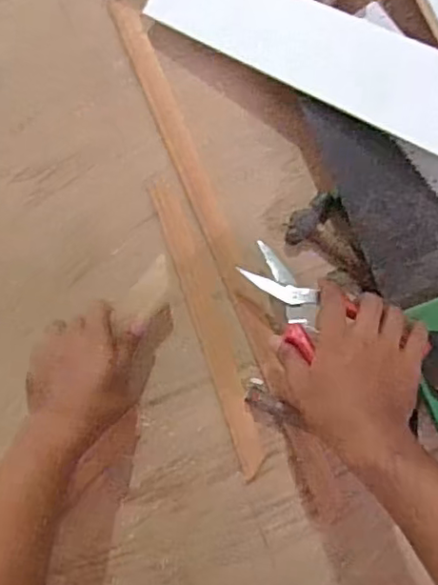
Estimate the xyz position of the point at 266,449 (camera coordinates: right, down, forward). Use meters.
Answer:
(0.047, 0.159, 0.626)

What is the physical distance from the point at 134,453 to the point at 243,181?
309mm

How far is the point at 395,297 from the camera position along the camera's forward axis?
58.1 cm

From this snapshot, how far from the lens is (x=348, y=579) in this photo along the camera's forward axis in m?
0.617

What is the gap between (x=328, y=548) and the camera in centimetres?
61.8

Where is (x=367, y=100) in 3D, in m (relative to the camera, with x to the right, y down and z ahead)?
(0.150, -0.195, 0.612)

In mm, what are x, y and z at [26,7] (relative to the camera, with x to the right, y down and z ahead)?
(-218, -322, 657)

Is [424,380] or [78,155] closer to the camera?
[424,380]

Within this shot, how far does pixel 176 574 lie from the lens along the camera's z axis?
24.85 inches

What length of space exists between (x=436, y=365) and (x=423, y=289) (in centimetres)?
7.2

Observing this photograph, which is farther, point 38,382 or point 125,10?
point 125,10

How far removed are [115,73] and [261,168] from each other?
0.192 m

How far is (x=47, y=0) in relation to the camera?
0.658m

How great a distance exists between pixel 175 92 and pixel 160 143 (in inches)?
2.29

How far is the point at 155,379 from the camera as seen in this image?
0.634 metres

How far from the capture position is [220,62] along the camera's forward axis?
641 millimetres

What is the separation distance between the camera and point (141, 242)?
0.645 meters

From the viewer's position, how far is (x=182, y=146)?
0.642 metres

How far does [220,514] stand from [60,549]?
171 millimetres

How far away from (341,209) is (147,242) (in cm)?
20.5

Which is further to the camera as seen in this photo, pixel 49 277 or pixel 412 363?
pixel 49 277
